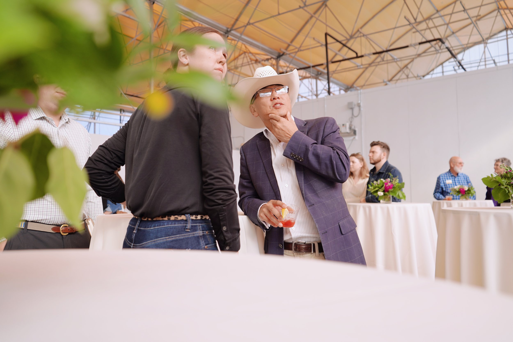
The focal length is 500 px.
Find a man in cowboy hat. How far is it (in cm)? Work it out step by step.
Position in the image: (293, 172)
Edge pixels: (256, 69), (325, 258)
Size in the image = √((325 - 256)² + (258 - 69)²) = 201 px
Actual size ≈ 80.4 cm
Distance = focal length × actual size / size in the image = 500 × 80.4 / 201 = 200.0 cm
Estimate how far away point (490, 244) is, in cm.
202.5
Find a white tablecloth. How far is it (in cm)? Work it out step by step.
Position in the image: (118, 227)
Edge pixels: (92, 232), (263, 237)
Size in the image = √((263 - 92)² + (237 - 232)²) = 171 px
Actual size ≈ 71.1 cm
Distance = focal length × actual size / size in the image = 500 × 71.1 / 171 = 207.9 cm
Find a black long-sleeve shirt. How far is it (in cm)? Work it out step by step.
Position in the image: (172, 166)
Edge pixels: (106, 141), (234, 187)
Size in the image = √((234 - 106)² + (187 - 141)²) = 136 px
Actual size ≈ 44.3 cm
Distance = focal length × actual size / size in the image = 500 × 44.3 / 136 = 162.9 cm
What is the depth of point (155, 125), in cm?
163.6
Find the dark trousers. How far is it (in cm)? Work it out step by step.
Position in the image: (48, 240)
Edge pixels: (7, 241), (90, 239)
Size in the image = √((90 - 7)² + (241 - 239)²) = 83 px
Actual size ≈ 31.5 cm
Distance = focal length × actual size / size in the image = 500 × 31.5 / 83 = 189.8 cm
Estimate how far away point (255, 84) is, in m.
2.16
